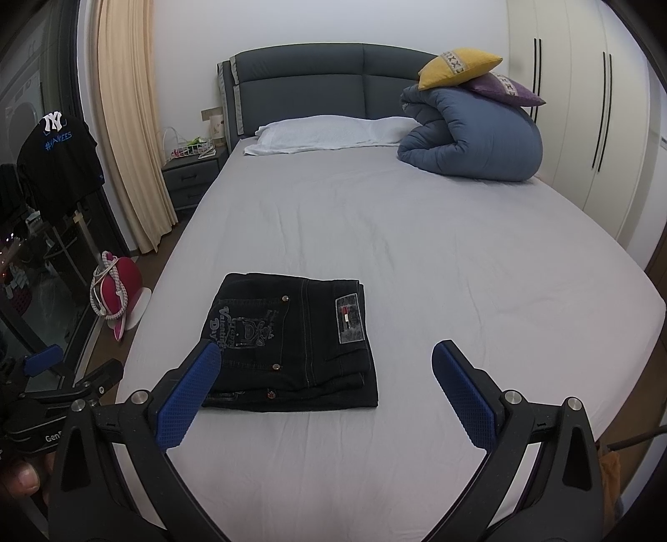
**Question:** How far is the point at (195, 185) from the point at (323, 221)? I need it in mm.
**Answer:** 1571 mm

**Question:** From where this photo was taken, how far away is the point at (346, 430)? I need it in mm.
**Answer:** 283 mm

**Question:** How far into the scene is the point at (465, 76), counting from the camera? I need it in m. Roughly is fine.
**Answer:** 0.71 m

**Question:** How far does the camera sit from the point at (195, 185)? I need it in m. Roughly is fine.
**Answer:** 1.71 m

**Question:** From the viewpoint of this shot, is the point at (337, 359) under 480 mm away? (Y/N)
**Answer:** Y

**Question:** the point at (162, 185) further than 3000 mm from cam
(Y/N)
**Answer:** N

